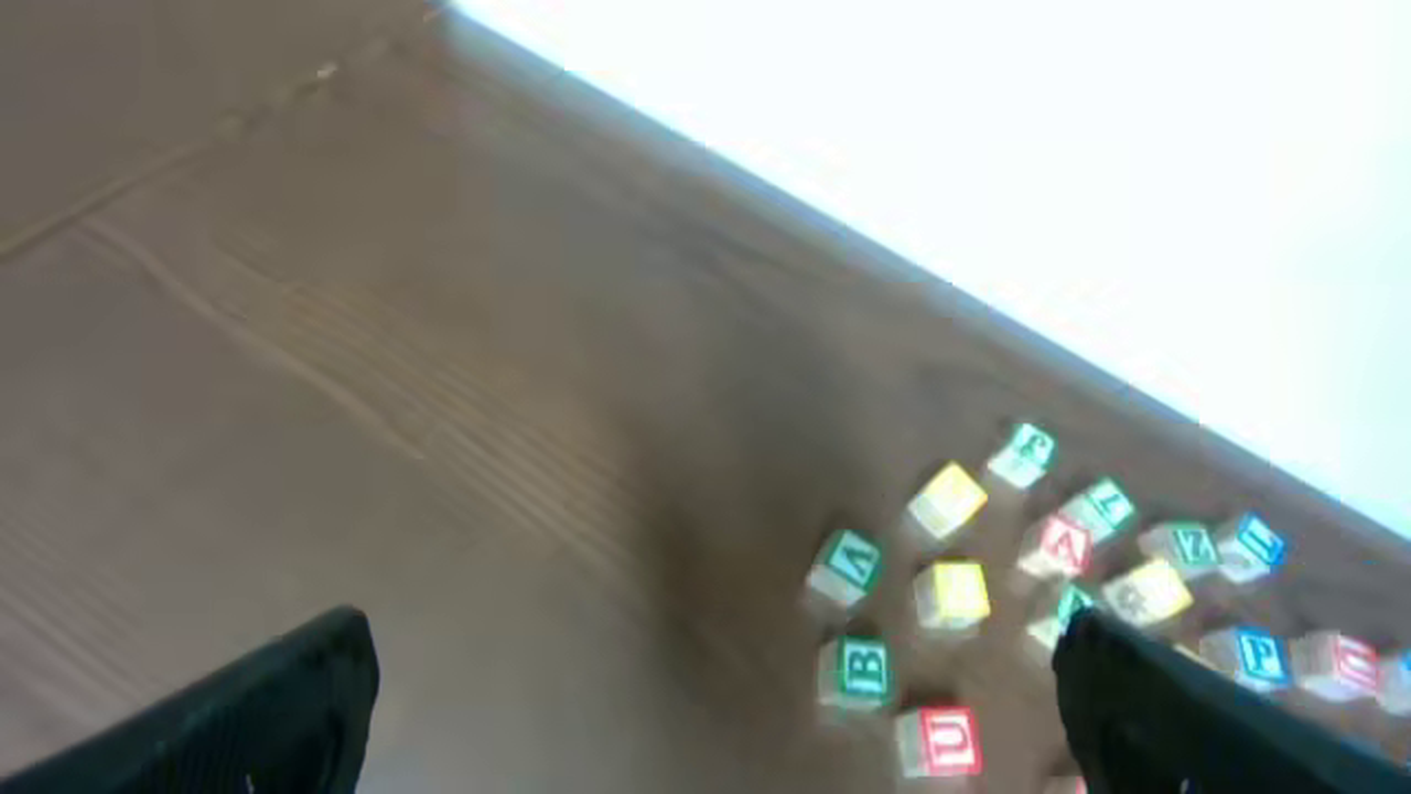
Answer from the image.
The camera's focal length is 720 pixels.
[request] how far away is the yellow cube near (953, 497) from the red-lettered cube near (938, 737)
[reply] roughly 13.9 cm
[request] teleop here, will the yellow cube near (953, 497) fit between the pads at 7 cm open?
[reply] yes
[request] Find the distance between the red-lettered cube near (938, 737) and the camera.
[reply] roughly 36.2 cm
